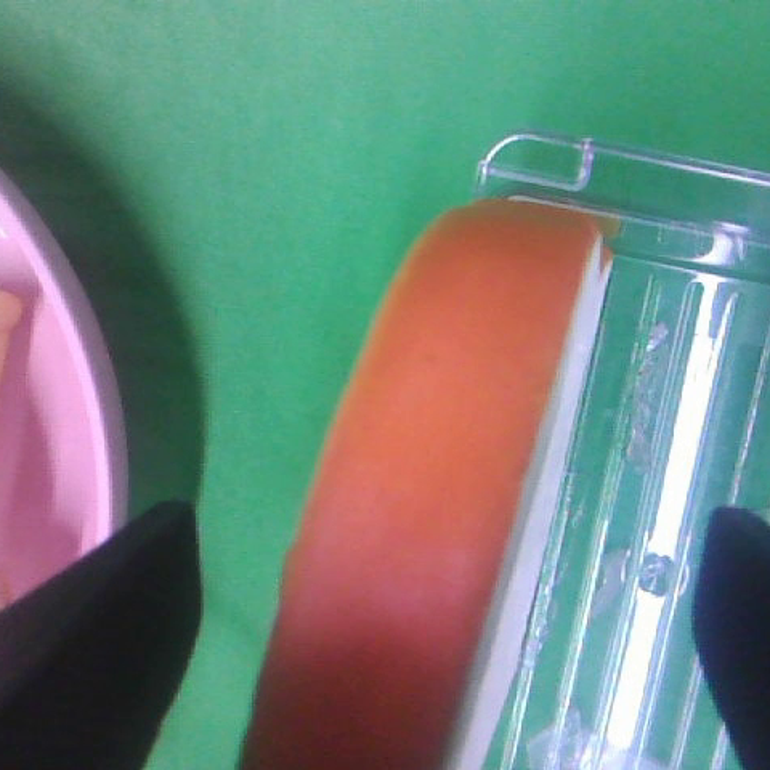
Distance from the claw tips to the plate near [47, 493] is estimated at 0.130 m.
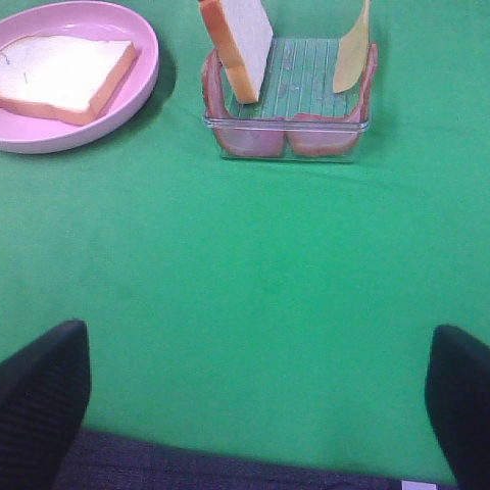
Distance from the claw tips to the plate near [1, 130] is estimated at 0.444 m.
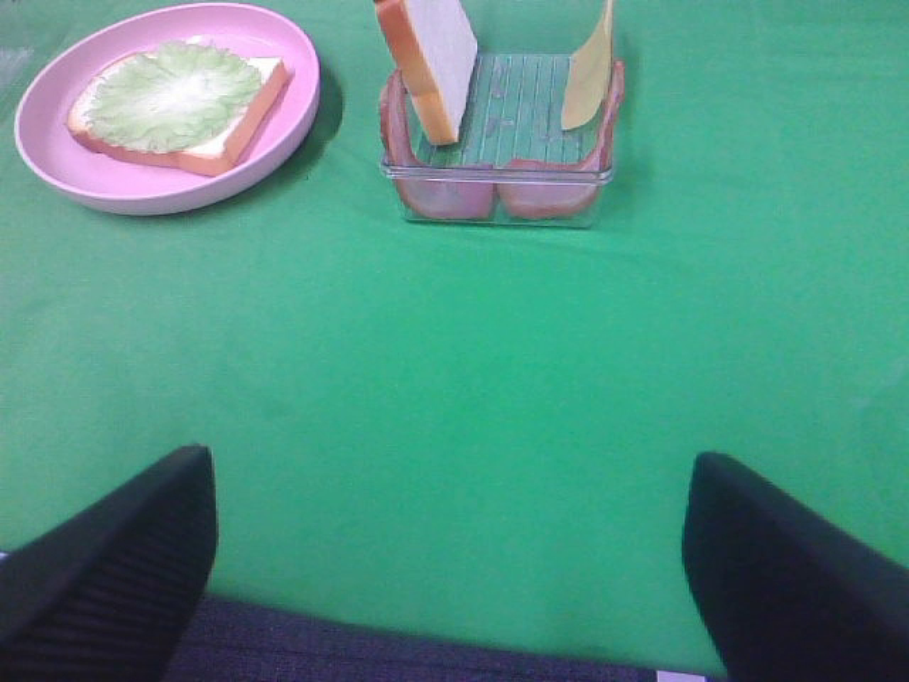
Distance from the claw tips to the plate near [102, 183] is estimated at 0.441 m.
